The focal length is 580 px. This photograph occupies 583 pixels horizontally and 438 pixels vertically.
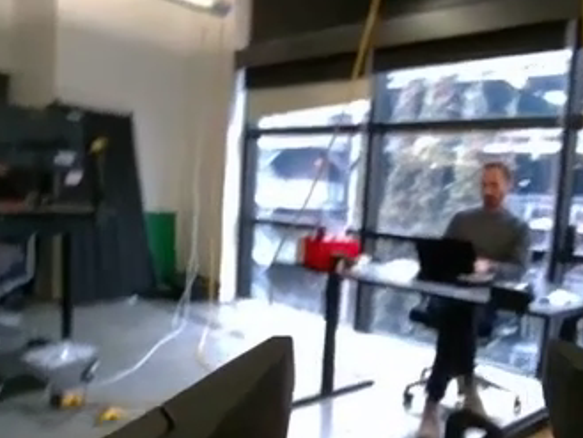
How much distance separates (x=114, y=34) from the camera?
4566 millimetres

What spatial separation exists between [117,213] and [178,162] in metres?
0.657

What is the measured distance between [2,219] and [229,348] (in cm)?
158.8

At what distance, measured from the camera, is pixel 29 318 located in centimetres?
362.5

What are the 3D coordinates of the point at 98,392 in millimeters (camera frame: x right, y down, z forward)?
(-972, 885, 2984)

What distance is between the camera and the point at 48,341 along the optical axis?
332.5cm

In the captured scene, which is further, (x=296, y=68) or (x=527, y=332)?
(x=296, y=68)

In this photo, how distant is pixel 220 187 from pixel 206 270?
71.5 centimetres

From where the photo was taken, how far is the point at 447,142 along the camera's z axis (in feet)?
12.540

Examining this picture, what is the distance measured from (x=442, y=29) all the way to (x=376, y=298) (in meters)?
2.000

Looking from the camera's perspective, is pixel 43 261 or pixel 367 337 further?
pixel 367 337

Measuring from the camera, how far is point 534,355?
129.64 inches

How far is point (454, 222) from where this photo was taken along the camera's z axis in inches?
109.25

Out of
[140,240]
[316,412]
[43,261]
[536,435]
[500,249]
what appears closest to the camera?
[536,435]

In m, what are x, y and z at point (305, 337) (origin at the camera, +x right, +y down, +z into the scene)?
(0.107, 0.855, 4.099)

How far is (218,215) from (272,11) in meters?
1.717

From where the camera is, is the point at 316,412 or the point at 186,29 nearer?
the point at 316,412

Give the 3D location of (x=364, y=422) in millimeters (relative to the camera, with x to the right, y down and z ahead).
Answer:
(364, 1023, 2793)

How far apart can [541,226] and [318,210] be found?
1834 mm

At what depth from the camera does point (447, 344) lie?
2.705 m

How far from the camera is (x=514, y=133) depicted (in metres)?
3.463

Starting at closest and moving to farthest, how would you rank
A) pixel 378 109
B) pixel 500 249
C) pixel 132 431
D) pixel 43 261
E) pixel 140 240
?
pixel 132 431 → pixel 500 249 → pixel 43 261 → pixel 378 109 → pixel 140 240

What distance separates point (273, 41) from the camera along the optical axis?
478.8 cm
